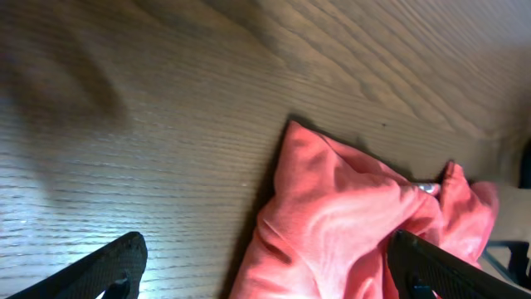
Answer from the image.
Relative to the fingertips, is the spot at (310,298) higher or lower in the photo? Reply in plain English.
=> In the photo, the spot at (310,298) appears lower than the fingertips.
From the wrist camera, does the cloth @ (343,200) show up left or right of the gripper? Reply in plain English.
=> Hmm, right.
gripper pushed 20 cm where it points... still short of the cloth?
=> no
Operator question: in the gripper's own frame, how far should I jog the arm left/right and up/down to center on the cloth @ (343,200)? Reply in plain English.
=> Move the gripper 5.5 cm right and 4.6 cm down.
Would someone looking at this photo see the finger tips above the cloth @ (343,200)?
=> No.
